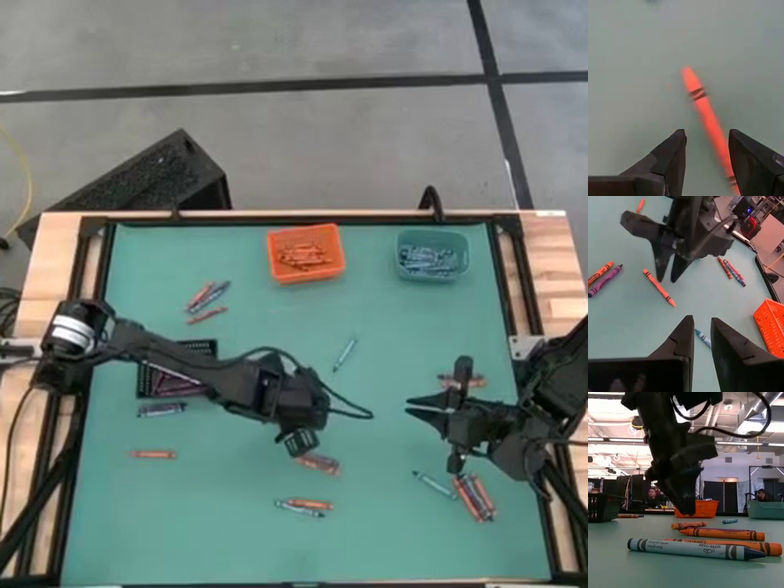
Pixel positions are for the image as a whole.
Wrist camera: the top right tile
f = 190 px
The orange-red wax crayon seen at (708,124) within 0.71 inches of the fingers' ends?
No

